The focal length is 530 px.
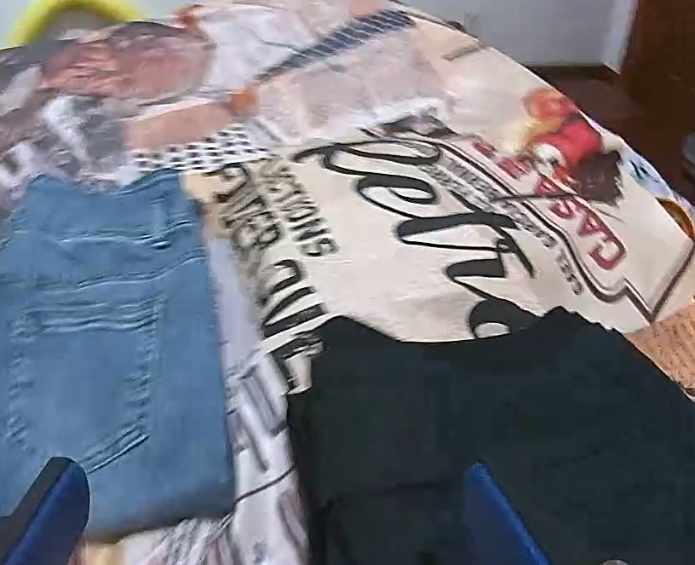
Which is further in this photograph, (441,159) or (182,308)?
(441,159)

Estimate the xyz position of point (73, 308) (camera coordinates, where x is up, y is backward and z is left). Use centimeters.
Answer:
(-1.7, -34.4, 19.8)

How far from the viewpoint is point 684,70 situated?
66.00 inches

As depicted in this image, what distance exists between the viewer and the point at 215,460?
0.858ft

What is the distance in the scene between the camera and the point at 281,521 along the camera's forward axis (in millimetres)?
253

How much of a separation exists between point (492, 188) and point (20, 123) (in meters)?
0.455

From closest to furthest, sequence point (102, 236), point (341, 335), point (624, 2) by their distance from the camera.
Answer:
point (341, 335)
point (102, 236)
point (624, 2)

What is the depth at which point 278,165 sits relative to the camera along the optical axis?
442 millimetres

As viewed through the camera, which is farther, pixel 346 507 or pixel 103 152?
pixel 103 152

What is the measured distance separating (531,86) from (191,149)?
14.54 inches

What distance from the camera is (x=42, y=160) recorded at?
0.445 meters

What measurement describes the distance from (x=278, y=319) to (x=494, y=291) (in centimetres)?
13.6

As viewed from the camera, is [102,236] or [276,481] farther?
[102,236]

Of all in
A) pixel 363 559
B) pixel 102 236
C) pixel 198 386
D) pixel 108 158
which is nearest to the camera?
pixel 363 559

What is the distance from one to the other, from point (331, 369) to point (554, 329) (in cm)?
12.4

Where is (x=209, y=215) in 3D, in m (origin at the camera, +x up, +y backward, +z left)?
(0.060, -0.442, 0.118)

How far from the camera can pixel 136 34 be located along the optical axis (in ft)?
1.827

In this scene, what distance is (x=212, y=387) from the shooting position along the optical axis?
11.80 inches

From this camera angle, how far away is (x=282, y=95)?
0.532 m

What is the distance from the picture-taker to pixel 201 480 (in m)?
0.252

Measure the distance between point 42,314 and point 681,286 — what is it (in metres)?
0.502

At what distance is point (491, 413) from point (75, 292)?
300 millimetres

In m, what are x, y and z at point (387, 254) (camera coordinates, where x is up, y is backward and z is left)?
(0.018, -0.342, -0.027)
